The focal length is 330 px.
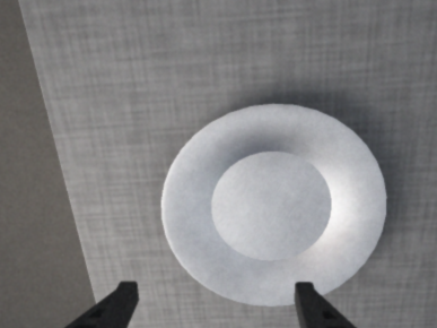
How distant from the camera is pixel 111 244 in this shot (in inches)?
11.10

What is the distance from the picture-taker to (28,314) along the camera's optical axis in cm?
121.2

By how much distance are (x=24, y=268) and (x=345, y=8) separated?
128.0 centimetres

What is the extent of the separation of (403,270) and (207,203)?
0.582ft

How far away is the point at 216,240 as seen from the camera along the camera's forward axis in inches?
10.49

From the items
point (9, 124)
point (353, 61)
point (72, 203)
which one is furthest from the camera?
point (9, 124)

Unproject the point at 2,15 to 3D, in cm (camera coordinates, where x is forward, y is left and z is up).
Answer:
(89.3, 56.0, 38.6)

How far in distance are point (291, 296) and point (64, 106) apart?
0.231m

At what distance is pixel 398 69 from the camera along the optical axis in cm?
22.0

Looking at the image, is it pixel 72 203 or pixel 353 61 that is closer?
pixel 353 61

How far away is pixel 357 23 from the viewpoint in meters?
0.214

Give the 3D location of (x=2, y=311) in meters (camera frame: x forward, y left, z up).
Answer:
(1.216, 0.775, -0.531)

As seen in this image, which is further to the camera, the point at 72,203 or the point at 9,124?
the point at 9,124

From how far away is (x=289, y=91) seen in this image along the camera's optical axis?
23.1cm

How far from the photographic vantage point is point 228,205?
25.8 centimetres

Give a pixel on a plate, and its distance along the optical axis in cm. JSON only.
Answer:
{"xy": [273, 203], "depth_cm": 25.5}

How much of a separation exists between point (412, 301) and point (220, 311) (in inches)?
6.72

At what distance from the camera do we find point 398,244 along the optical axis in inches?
10.32
